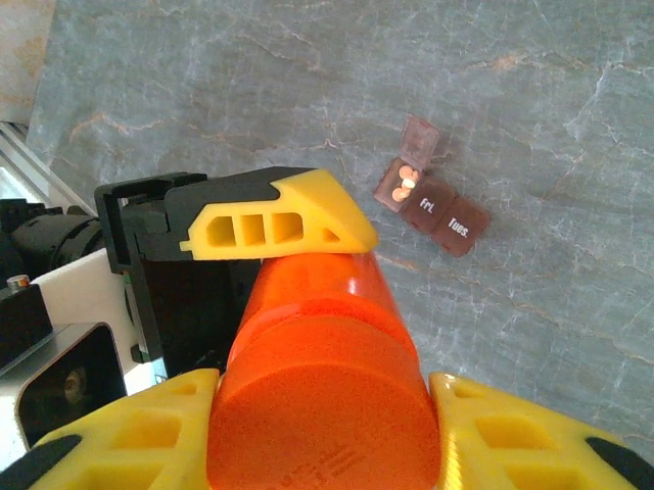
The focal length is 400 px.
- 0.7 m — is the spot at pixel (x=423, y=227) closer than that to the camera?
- yes
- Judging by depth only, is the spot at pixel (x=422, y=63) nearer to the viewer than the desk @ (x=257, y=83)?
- yes
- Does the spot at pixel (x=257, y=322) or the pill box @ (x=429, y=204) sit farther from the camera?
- the pill box @ (x=429, y=204)
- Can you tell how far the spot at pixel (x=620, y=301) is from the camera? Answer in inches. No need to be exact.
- 11 in
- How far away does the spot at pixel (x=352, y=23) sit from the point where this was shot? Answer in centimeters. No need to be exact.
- 33 cm
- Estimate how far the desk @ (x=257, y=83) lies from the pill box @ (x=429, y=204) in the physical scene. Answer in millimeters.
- 210 mm
